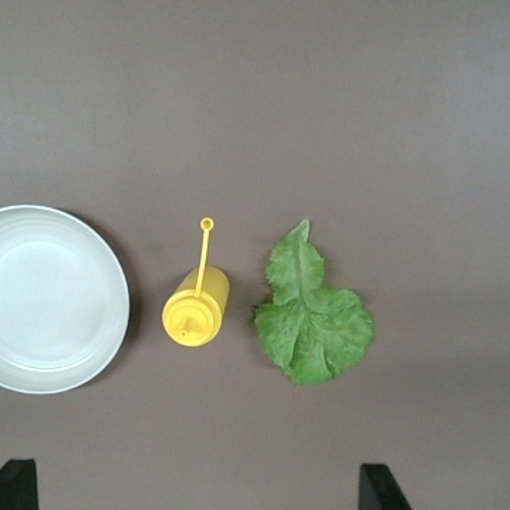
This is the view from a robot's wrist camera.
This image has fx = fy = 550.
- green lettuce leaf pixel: [311, 308]
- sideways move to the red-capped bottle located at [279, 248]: not in frame
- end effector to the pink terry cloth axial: no pink terry cloth in view
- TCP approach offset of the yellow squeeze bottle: 26.9 centimetres
